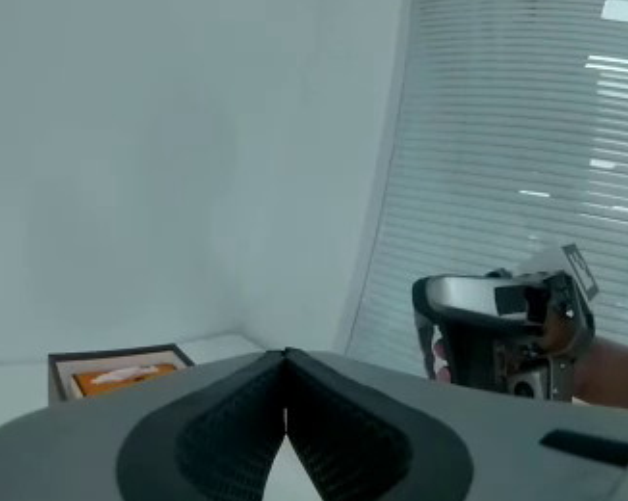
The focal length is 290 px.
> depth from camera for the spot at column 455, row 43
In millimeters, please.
602 mm, roughly.
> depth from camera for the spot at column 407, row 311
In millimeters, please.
671 mm, roughly.
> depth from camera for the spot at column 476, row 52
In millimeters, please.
584 mm, roughly.
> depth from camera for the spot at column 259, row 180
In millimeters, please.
733 mm, roughly.
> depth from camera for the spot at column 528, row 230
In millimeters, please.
564 mm, roughly.
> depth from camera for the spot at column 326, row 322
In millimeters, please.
742 mm, roughly.
